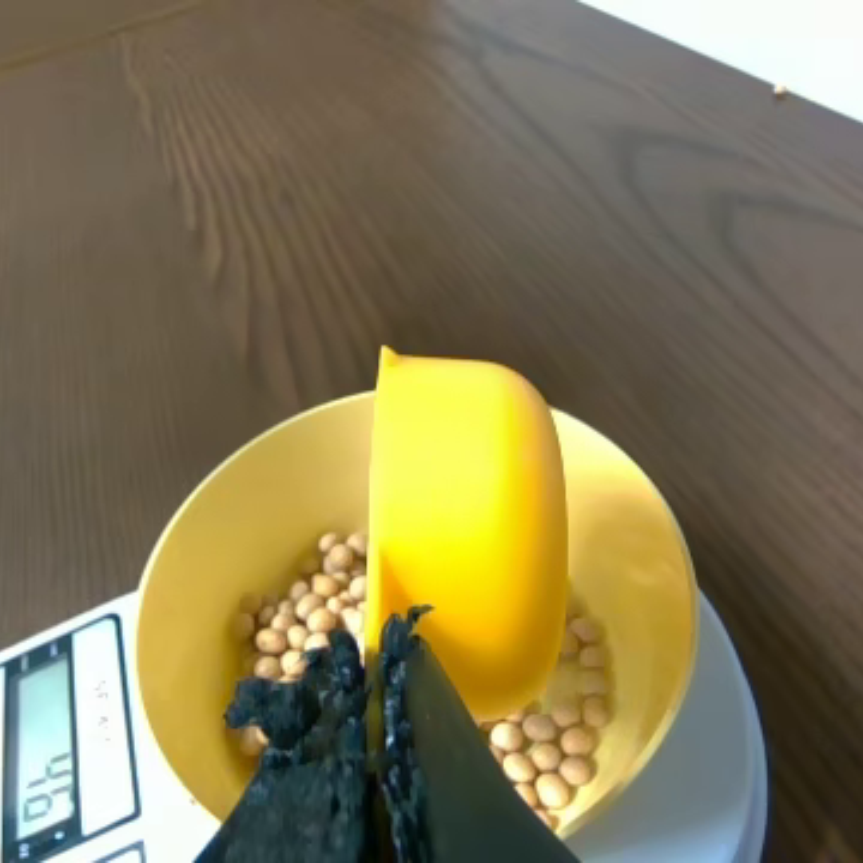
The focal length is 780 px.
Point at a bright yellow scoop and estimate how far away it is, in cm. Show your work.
Position in the image: (468, 504)
Endpoints: (370, 531), (567, 537)
Size in the image = sqrt((567 - 370)^2 + (537 - 531)^2) = 197 px
Actual size: about 2.9 cm
Distance from the camera = focal length * actual size / size in the image = 780 * 2.9 / 197 = 11.5 cm
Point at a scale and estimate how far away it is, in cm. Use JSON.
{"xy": [63, 792], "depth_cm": 21.6}
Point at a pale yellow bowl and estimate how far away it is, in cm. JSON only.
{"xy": [284, 495], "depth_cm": 21.1}
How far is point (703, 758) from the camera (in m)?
0.172
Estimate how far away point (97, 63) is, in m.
0.724
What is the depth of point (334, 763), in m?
0.069
